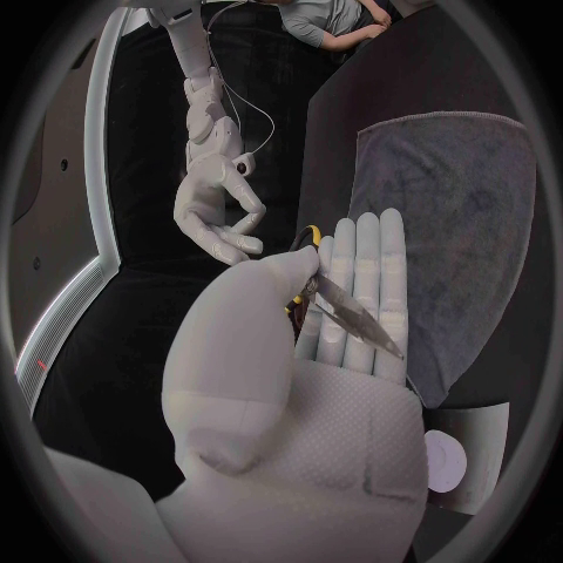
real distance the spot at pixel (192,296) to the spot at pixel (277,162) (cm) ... 95.9
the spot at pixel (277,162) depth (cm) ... 96.2
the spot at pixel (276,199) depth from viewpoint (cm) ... 110.2
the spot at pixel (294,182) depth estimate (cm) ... 105.4
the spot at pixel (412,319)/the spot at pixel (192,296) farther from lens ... spot at pixel (192,296)
